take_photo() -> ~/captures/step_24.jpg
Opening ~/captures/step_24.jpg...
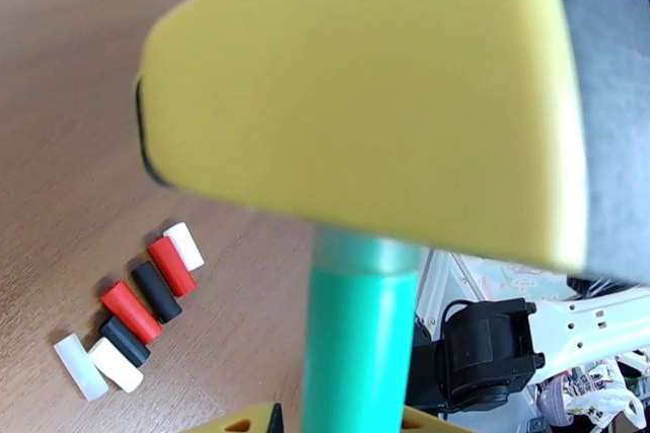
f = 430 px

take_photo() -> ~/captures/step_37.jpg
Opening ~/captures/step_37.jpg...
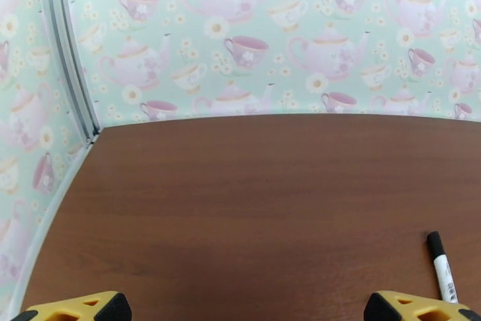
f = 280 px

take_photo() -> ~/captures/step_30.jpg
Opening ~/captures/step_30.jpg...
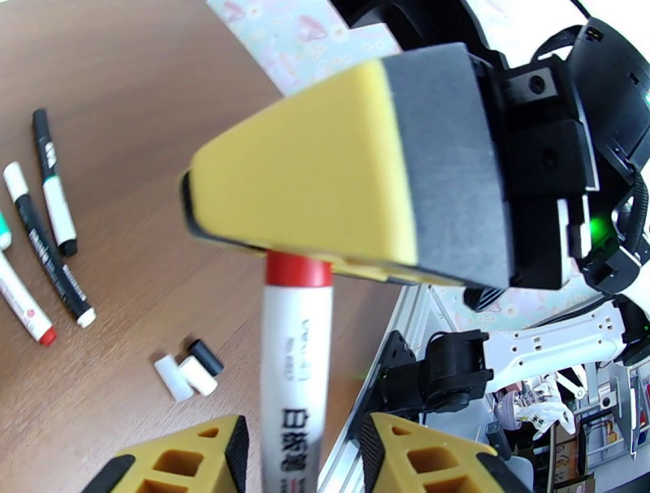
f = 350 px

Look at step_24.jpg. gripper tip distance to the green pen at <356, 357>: 5.0 cm.
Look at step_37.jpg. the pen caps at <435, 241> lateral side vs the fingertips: Right.
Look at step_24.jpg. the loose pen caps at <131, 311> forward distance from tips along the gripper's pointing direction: 10.9 cm.
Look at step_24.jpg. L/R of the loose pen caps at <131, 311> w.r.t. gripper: Left.
